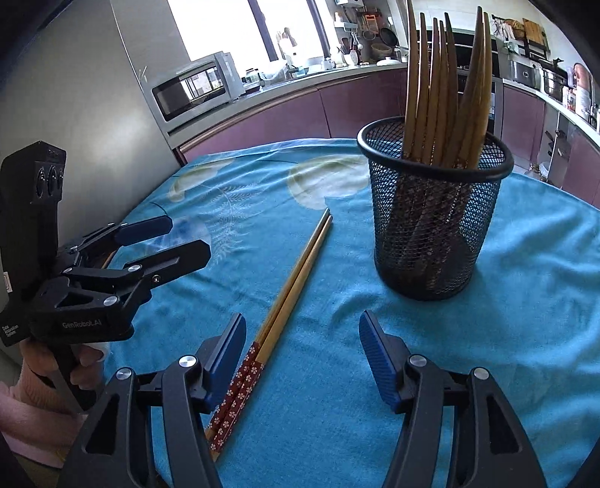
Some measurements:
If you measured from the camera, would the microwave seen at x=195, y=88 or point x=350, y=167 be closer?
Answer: Point x=350, y=167.
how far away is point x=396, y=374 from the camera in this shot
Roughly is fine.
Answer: 7 cm.
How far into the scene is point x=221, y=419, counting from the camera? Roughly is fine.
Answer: 11 cm.
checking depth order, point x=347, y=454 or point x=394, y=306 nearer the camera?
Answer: Point x=347, y=454.
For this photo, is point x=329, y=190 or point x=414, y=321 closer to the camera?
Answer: Point x=414, y=321.
